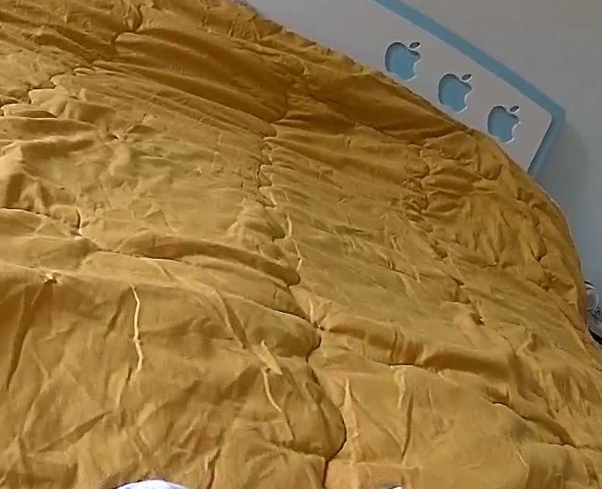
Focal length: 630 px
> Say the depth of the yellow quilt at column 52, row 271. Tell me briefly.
Roughly 0.35m.
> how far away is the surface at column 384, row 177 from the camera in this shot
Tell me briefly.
1.31m.
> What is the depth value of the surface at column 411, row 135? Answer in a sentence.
It's roughly 1.47m from the lens.
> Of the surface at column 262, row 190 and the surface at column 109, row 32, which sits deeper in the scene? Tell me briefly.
The surface at column 109, row 32, by depth.
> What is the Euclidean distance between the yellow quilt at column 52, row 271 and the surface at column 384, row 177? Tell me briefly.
approx 1.03m
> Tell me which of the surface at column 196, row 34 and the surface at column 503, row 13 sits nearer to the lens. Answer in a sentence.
That would be the surface at column 196, row 34.
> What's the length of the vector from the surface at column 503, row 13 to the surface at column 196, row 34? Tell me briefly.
About 0.96m.
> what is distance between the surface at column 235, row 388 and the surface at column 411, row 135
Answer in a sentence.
I get 1.21m.
